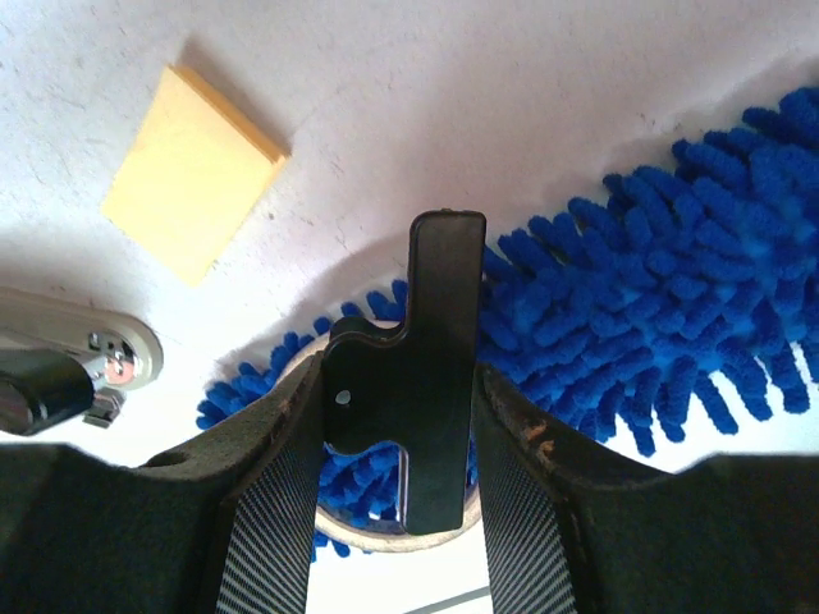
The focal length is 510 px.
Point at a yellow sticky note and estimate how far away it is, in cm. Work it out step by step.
Location: (200, 165)
Opposite edges: (137, 138), (245, 216)
Span in pixels = sqrt((245 - 137)^2 + (216 - 138)^2) = 133 px
Real span: about 5.1 cm
Distance from the camera = focal length * real span / span in pixels = 510 * 5.1 / 133 = 19.6 cm
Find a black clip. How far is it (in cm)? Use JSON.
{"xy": [397, 383], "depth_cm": 14.1}
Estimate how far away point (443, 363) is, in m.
0.142
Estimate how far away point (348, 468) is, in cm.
20.0
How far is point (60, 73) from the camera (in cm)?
20.5
